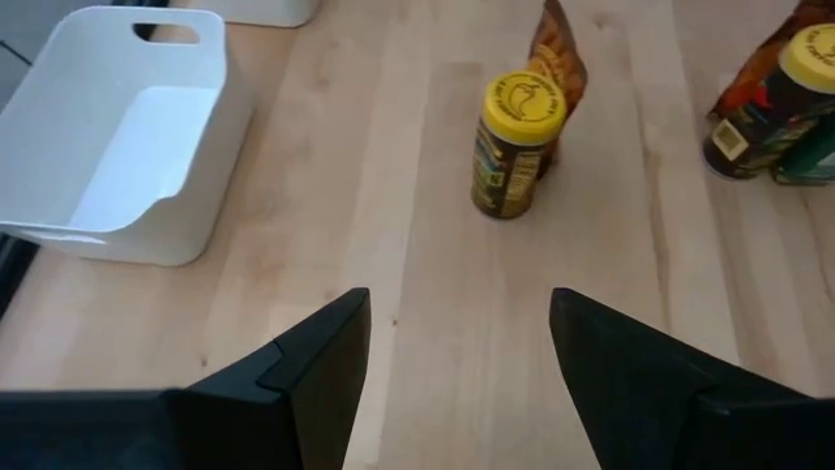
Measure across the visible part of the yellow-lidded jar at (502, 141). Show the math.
True size ≈ 4.3 cm
Edges: (476, 135), (543, 152)
Size in the image = sqrt((543 - 476)^2 + (152 - 135)^2) = 69 px
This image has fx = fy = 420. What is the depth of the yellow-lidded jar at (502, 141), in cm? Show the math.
Distance from the camera = focal length * true size / size in the image = 420 * 4.3 / 69 = 26.2 cm
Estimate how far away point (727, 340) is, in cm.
28.8
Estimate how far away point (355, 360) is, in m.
0.088
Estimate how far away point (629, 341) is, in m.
0.074
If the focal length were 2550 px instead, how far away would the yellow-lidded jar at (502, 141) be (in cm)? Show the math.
Distance from the camera = focal length * true size / size in the image = 2550 * 4.3 / 69 = 158.9 cm
